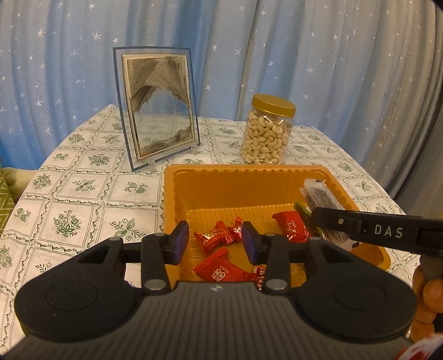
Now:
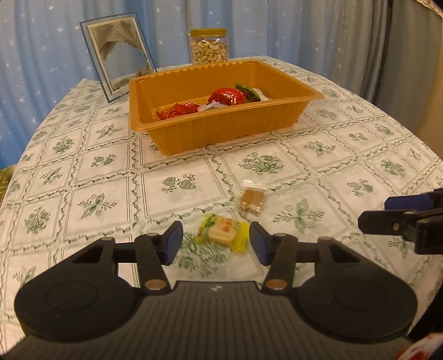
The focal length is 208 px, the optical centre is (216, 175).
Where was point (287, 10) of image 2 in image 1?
[348, 79]
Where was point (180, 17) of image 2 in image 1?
[237, 64]
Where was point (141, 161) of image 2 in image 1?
hidden
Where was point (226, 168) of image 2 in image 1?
hidden
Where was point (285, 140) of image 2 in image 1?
hidden
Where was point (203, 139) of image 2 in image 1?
hidden
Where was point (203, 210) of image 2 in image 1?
out of view
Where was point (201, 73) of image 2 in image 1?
[260, 178]
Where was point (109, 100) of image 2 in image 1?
[134, 168]
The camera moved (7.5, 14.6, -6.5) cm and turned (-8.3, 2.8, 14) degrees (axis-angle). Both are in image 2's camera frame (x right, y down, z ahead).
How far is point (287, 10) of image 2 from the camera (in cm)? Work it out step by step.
Same point in image 1: (348, 79)
Lens distortion: too large to triangulate
Depth ≈ 70.5 cm
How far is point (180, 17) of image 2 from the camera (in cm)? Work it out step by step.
Same point in image 1: (237, 64)
Lens distortion: too large to triangulate
Depth ≈ 58.1 cm
